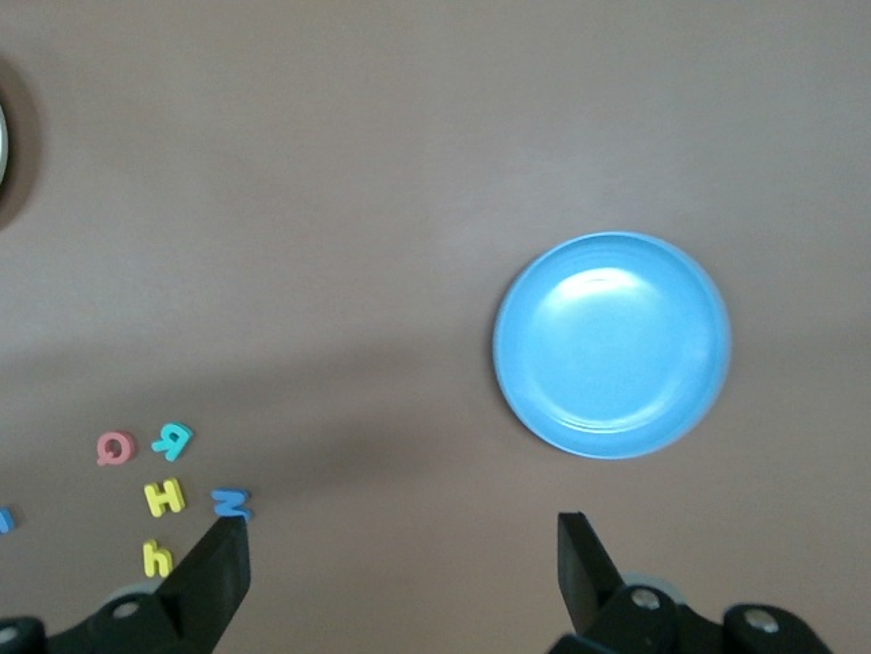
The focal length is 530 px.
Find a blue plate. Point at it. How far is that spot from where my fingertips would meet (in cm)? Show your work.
Where the fingertips would meet: at (403, 521), depth ≈ 16.4 cm
Blue plate: at (613, 344), depth ≈ 47.0 cm
Ahead = object depth - fingertip depth = 47.0 - 16.4 = 30.6 cm
Right of the fingertips ≈ 16.7 cm
Down from the fingertips ≈ -4.6 cm
Total distance = √(ahead² + right² + down²) = √(30.6² + 16.7² + (-4.6)²) = 35.2 cm
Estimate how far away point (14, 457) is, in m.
0.514
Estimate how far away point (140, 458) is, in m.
0.507
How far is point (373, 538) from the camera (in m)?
0.503
